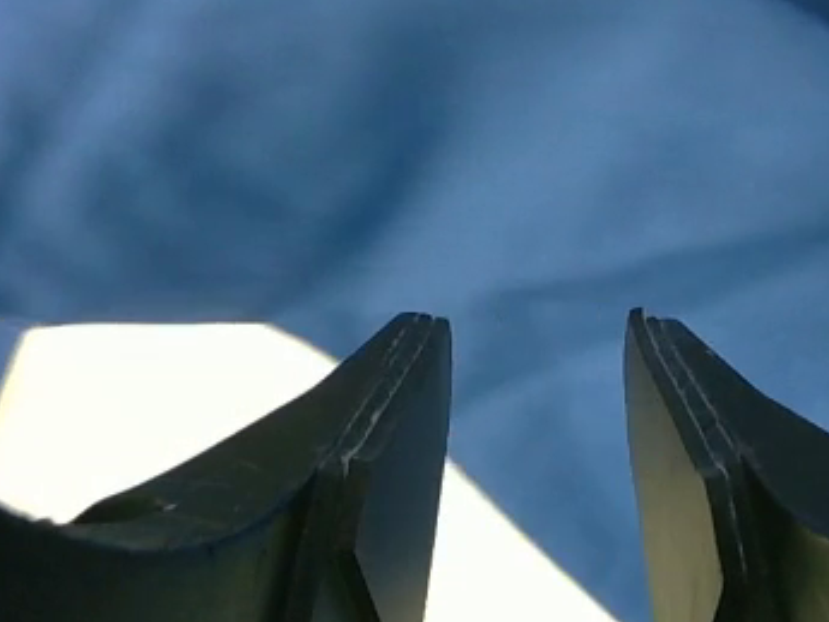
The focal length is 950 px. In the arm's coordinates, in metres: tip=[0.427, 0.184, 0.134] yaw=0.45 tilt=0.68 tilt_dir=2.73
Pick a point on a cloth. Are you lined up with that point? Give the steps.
Cloth: at (784, 111)
Spot straight below the gripper: (740, 130)
Offset right in the picture ~ 0.011 m
Offset up in the picture ~ 0.007 m
Picture right, in the arm's axes = (cos(yaw), sin(yaw)) = (cos(0.45), sin(0.45)) = (0.900, 0.435)
Picture up, in the arm's axes = (-sin(yaw), cos(yaw)) = (-0.435, 0.900)
Move = offset right * picture right + offset up * picture up = 0.011 * (0.900, 0.435) + 0.007 * (-0.435, 0.900) = (0.007, 0.011) m
Goal = tip + move = (0.427, 0.184) + (0.007, 0.011) = (0.434, 0.195) m
Length of the move = sqrt(0.007**2 + 0.011**2) = 0.013 m
Lined up (within 0.02 m)? 0.013 < 0.02, so yes
